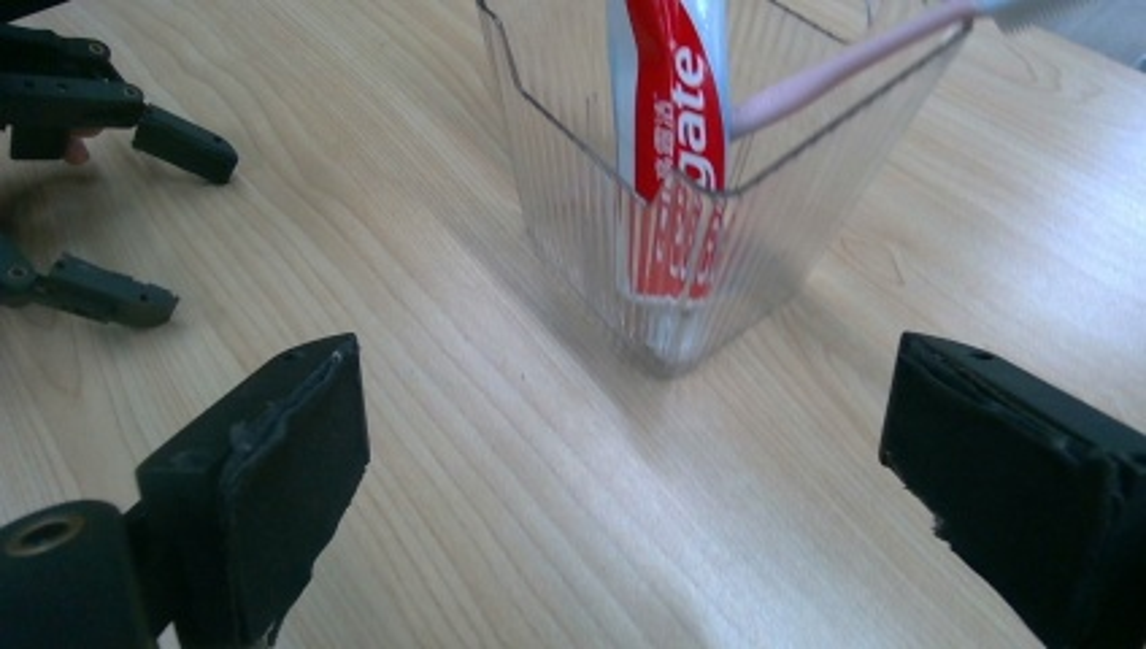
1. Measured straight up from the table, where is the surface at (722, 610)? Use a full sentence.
The surface at (722, 610) is 0.0 cm above the table.
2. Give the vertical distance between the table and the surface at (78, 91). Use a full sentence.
Measured up from the table, the surface at (78, 91) is at 5.8 cm.
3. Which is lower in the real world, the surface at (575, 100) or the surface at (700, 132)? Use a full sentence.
Of the surface at (575, 100) and the surface at (700, 132), the surface at (575, 100) is lower.
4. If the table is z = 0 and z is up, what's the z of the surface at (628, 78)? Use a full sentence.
Measured up from the table, the surface at (628, 78) is at 8.4 cm.
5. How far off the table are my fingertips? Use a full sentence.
The fingertips are 10.4 cm off the table.
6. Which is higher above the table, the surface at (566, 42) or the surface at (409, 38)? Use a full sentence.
Of the surface at (566, 42) and the surface at (409, 38), the surface at (566, 42) is higher.
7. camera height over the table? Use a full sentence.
The camera is 20.5 cm above the table.
